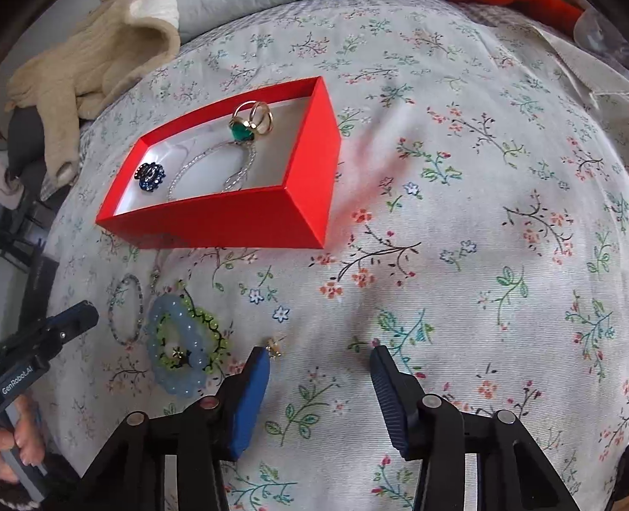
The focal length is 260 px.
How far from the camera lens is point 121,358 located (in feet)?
0.547

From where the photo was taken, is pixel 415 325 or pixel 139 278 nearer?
pixel 415 325

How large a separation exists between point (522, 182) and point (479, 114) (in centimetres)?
7.3

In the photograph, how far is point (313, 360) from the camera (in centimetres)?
12.6

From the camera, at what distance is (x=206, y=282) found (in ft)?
0.520

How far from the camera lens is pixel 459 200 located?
0.452ft

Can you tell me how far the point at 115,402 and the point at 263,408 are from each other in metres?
0.154

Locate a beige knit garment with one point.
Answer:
(91, 73)

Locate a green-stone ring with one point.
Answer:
(247, 123)

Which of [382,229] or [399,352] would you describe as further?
[382,229]

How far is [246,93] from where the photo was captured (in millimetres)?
147

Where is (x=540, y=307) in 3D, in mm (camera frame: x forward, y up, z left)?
(100, -24, -123)

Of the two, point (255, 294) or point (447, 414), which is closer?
point (447, 414)

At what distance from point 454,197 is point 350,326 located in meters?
0.099

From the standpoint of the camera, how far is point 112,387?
0.510 feet

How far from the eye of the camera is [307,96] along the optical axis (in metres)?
0.143

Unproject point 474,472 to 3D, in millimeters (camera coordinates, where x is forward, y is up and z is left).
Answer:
(76, -103, -79)

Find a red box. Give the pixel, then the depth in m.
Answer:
[218,225], 0.136 m

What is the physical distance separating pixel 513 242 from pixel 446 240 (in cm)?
4.2

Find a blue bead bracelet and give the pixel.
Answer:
[176, 348]

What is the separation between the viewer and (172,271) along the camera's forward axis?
17.6 centimetres
